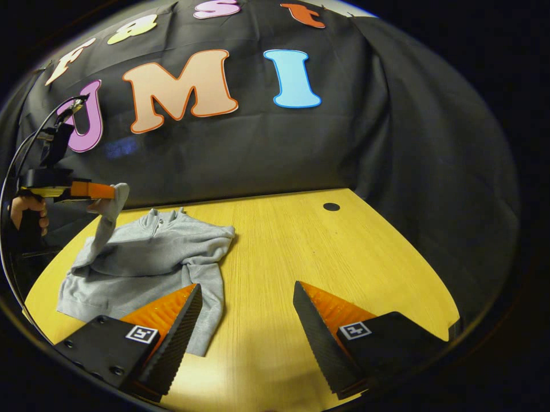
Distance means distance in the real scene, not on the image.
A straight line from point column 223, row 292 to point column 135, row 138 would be 65 cm long.
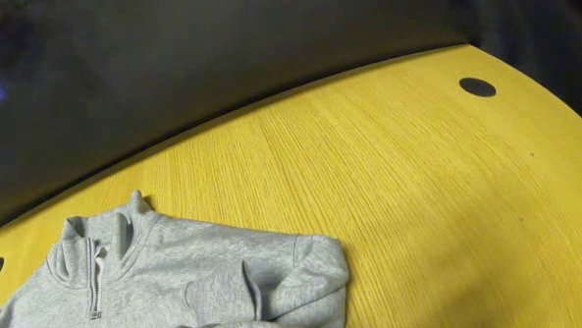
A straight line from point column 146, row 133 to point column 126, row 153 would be 6 cm long.
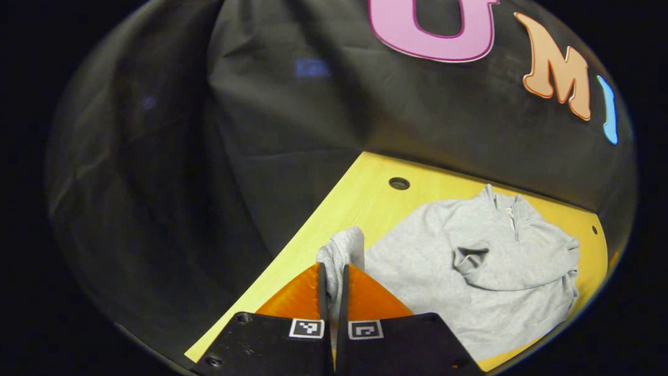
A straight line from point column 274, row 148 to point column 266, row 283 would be 44 cm long.
